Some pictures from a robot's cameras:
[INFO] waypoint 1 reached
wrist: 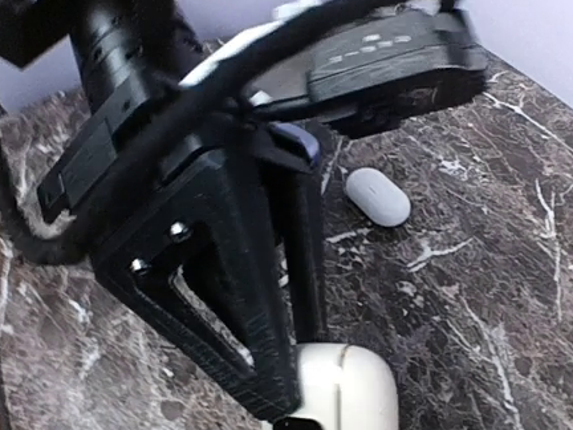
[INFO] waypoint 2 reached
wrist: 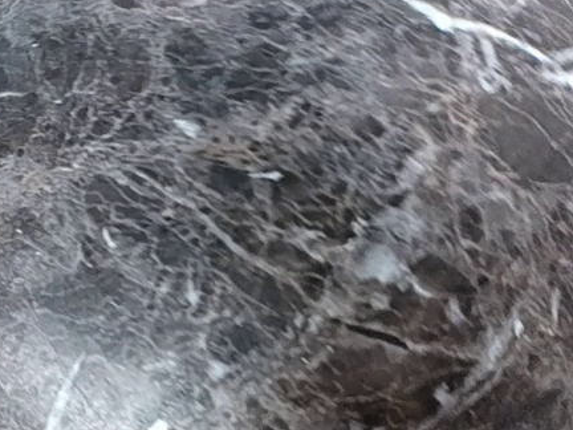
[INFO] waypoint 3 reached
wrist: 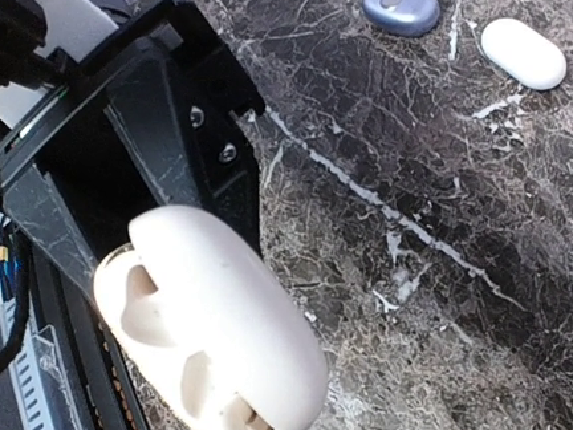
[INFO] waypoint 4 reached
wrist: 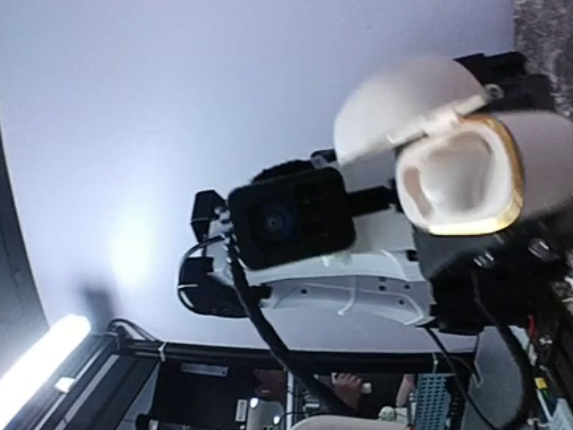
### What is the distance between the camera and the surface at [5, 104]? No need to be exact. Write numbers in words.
seventy-five centimetres

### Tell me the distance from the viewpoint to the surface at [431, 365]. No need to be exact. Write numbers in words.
seventy-nine centimetres

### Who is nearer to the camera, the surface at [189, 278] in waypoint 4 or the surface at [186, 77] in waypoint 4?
the surface at [189, 278] in waypoint 4

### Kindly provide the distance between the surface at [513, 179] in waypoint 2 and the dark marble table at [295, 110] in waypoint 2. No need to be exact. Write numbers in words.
seven centimetres

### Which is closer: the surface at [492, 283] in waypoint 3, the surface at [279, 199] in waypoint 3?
the surface at [492, 283] in waypoint 3

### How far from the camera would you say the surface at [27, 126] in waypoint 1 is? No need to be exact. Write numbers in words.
fifty-four centimetres

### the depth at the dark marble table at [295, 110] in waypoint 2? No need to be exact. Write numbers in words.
thirteen centimetres

